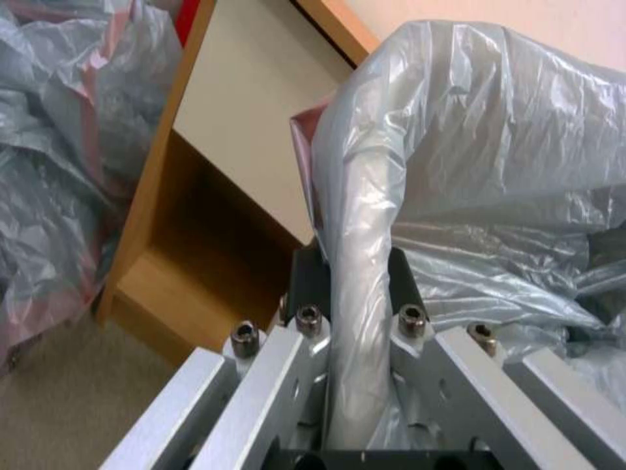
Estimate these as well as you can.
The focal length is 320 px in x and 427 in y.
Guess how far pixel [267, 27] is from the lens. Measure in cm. 28.2 centimeters.
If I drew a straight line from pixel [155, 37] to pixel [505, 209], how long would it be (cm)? 44.4 centimeters.
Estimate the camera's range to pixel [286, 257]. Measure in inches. 27.3 inches.
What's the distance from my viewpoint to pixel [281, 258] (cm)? 67.9 centimeters.
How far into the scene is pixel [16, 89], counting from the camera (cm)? 35.9 centimeters.
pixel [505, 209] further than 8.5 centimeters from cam Yep.
